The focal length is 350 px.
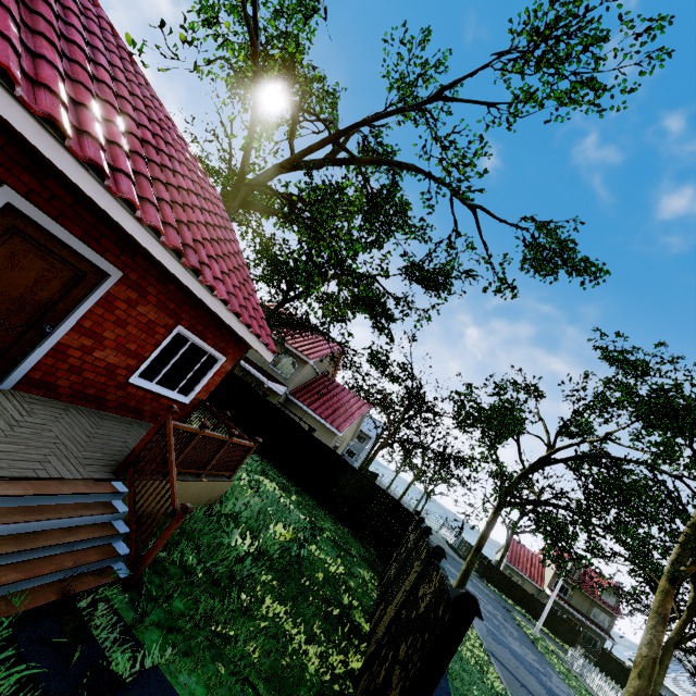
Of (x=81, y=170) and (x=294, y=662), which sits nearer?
(x=81, y=170)

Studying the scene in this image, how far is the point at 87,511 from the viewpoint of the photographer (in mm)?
4109

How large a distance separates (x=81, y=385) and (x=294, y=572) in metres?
5.88

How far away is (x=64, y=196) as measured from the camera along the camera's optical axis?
14.1 feet

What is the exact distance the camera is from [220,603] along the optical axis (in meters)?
5.15

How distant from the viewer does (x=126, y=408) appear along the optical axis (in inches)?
274

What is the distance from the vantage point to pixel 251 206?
61.0ft

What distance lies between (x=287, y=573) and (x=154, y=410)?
4571 mm

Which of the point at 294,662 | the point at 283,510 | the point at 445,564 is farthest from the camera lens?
the point at 445,564

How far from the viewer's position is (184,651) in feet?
13.4

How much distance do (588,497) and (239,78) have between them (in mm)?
22810

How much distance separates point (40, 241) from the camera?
172 inches

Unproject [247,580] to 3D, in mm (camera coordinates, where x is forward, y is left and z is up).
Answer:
(6340, 1833, -4230)

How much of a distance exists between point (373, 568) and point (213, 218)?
13.0 metres

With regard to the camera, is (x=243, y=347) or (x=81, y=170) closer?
(x=81, y=170)

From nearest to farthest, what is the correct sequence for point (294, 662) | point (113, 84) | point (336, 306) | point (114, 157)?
point (114, 157) < point (294, 662) < point (113, 84) < point (336, 306)

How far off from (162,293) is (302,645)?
252 inches

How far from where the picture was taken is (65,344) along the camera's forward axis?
528 cm

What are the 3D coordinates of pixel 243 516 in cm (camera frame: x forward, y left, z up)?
(852, 257, -412)

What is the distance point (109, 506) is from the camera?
176 inches

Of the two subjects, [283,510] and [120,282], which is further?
[283,510]

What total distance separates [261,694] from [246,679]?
0.25m

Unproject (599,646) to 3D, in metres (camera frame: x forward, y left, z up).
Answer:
(43.16, -31.22, -37.02)
